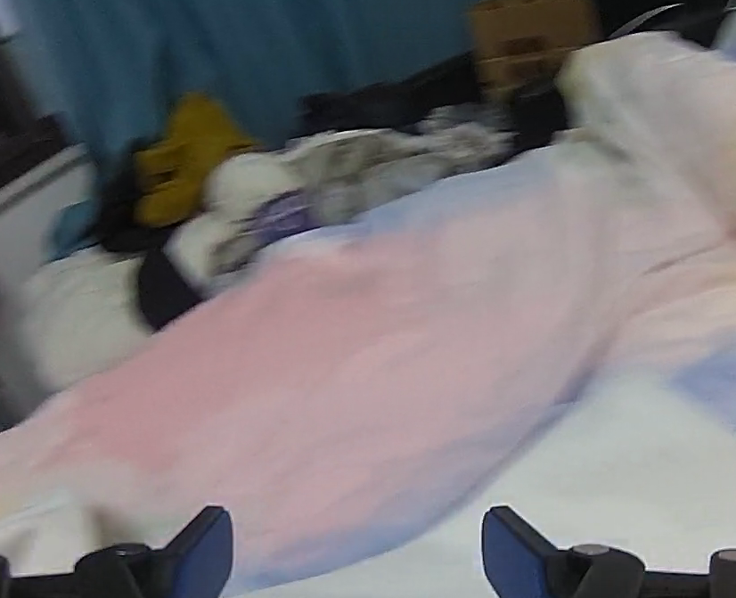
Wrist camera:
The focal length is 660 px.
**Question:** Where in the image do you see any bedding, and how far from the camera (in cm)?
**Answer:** column 389, row 346, 46.1 cm

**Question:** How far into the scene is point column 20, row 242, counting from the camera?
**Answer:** 155.8 cm

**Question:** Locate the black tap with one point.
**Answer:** no black tap in view

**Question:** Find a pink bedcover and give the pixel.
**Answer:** column 345, row 381

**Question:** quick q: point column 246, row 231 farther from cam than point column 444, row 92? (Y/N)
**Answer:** N

